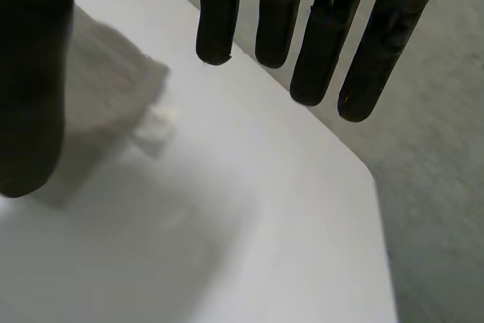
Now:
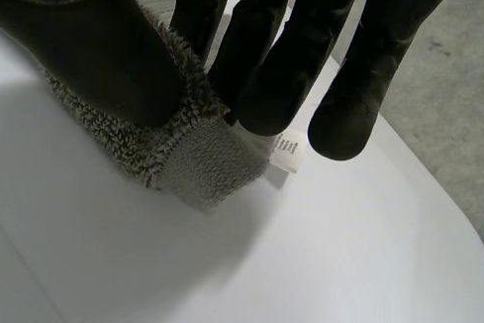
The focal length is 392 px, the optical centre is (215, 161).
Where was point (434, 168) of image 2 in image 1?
[327, 121]
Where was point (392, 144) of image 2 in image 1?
[285, 106]
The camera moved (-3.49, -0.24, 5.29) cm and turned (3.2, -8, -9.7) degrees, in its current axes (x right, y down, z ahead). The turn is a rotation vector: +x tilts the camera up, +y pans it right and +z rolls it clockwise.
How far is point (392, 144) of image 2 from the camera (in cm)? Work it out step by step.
In image 1: (285, 106)
Lens distortion: small
With the camera's turn undone = (285, 106) rotated by (-3.2, 8, 9.7) degrees = (349, 144)
Parallax in x = 349 − 392 = -43 px
Pixels from centre = 349 − 215 = 134 px
Depth = (focal length × move right − pixels from centre × move ahead) ÷ parallax = (392 × (-3.49) − 134 × 5.29) ÷ (-43) = (-1368.08 − 708.86) ÷ (-43) = -2076.94 ÷ (-43) = 48.3 cm
